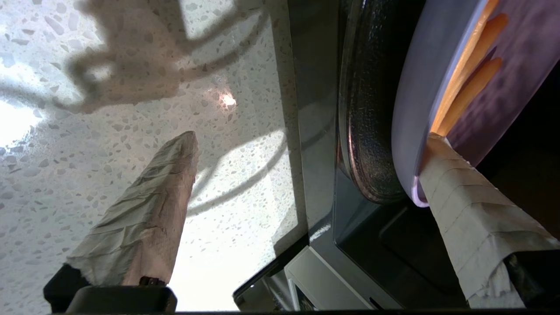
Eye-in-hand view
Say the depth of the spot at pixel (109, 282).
The camera is 7 cm from the spot at pixel (109, 282).
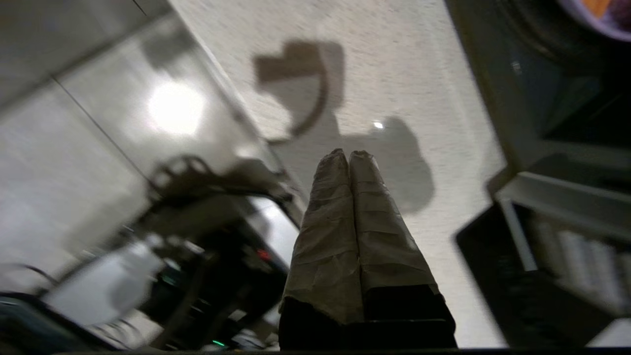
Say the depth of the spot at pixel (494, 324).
The camera is 39 cm from the spot at pixel (494, 324).
